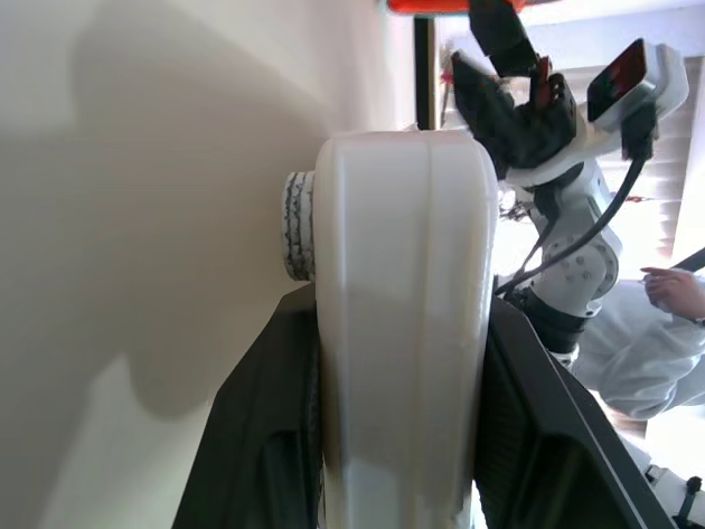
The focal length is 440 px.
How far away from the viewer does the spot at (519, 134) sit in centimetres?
24.7 cm
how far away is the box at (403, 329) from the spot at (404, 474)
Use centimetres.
2.4 cm
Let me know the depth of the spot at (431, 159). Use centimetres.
6.2 cm
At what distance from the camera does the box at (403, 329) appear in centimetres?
6.3 cm
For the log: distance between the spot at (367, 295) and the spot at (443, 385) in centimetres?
1.8 cm
